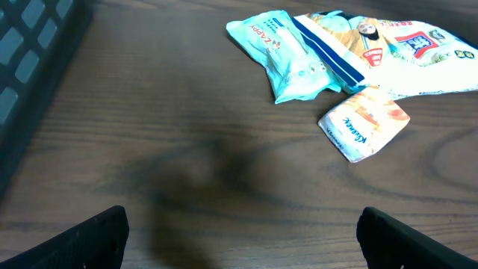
1. How far in front of the end effector tip, along its axis, is the teal wipes pack @ (287, 51) in cm? Answer in JSON.
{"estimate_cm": 19.7}
2. Approach-axis distance from fingertips to the white snack bag @ (404, 51), please. Report lengths in cm. Answer in JSON.
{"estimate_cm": 20.6}
3. I need to know whether the orange tissue pack @ (364, 122) is less than 30cm from the hand's fingertips. Answer in JSON.
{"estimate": true}
4. What is the two-direction offset between the gripper axis and the teal wipes pack @ (287, 51) in cm? Answer in JSON. Use signs: + is right and down.
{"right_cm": 5.0, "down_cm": -3.9}
5. Looking at the image, does the white snack bag @ (404, 51) sit to the right of the end effector? Answer in JSON.
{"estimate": true}
